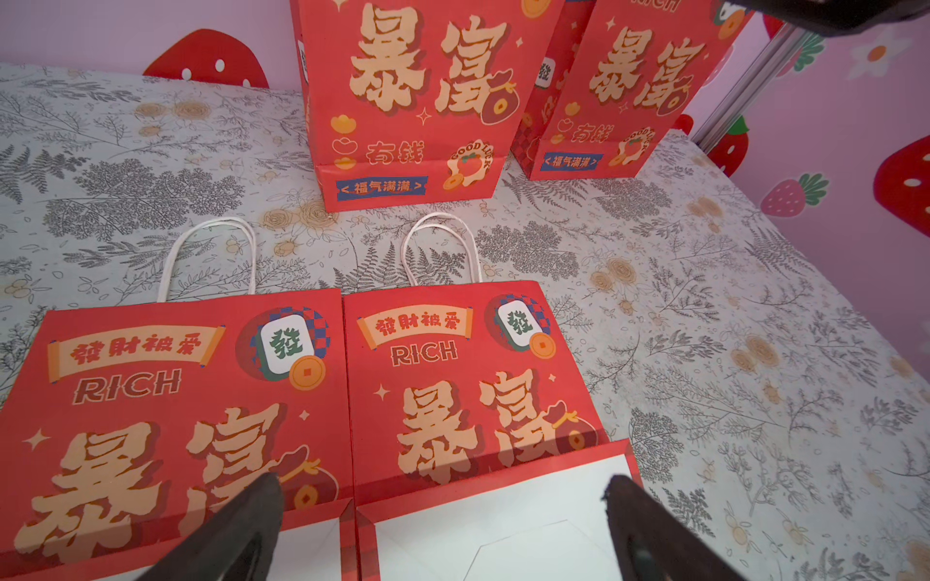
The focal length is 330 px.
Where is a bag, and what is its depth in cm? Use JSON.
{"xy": [470, 398], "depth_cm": 27.2}
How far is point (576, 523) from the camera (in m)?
0.235
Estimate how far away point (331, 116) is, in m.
0.278
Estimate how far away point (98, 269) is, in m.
0.272
